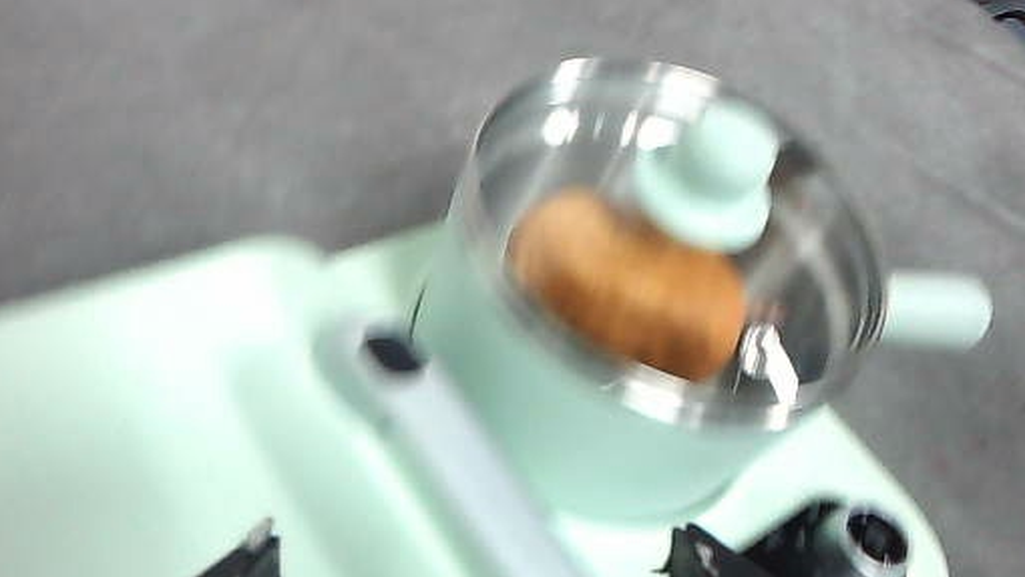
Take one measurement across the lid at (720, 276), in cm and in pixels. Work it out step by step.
True size ≈ 15.5 cm
Opposite edges: (493, 114), (853, 371)
Apparent size = √((853 - 493)² + (371 - 114)²) = 442 px
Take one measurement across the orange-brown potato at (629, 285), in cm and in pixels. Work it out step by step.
True size ≈ 8.9 cm
Opposite edges: (515, 229), (738, 339)
Apparent size = √((738 - 515)² + (339 - 229)²) = 249 px
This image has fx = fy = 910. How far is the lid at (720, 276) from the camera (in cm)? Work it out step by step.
Distance from the camera = focal length · true size / apparent size = 910 · 15.5 / 442 = 31.9 cm
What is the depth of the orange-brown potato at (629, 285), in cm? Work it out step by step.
Distance from the camera = focal length · true size / apparent size = 910 · 8.9 / 249 = 32.5 cm
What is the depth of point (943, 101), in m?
0.717
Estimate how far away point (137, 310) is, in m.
0.314
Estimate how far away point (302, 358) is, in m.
0.321
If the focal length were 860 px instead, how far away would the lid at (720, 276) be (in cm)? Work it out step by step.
Distance from the camera = focal length · true size / apparent size = 860 · 15.5 / 442 = 30.2 cm
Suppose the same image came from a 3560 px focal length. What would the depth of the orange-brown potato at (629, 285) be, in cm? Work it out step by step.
Distance from the camera = focal length · true size / apparent size = 3560 · 8.9 / 249 = 127.2 cm
